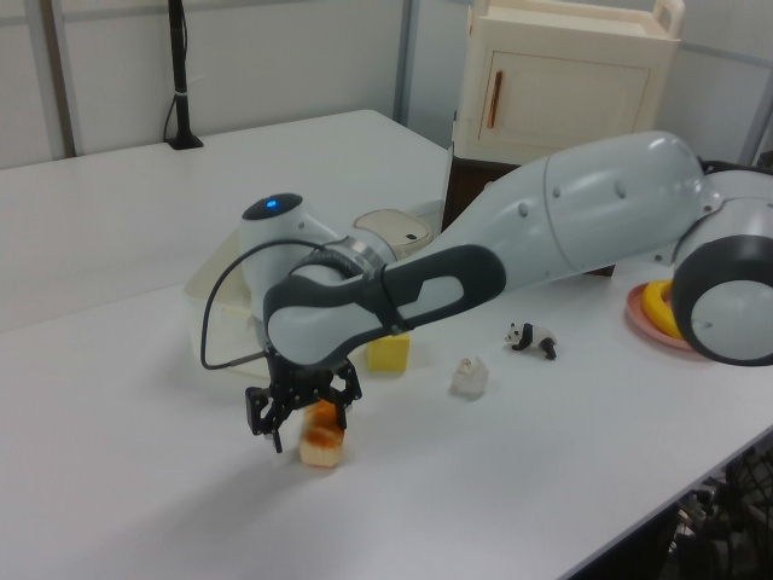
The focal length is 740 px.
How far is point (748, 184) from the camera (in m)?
0.610
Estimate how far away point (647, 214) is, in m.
0.582
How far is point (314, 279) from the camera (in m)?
0.712
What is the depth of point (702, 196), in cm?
58.8
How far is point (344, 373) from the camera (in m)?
0.952
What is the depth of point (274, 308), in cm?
70.9
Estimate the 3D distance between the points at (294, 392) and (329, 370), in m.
0.052
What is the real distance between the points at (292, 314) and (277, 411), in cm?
27.3
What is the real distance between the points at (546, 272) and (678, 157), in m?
0.142
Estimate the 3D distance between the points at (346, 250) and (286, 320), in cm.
10.5
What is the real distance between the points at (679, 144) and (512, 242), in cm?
15.3
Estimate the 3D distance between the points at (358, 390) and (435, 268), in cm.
36.8
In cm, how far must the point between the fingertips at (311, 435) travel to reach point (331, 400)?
7.1
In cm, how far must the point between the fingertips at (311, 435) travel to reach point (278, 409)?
7.4
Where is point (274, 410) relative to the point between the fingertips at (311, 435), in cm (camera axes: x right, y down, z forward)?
-4.1, -4.2, -4.8
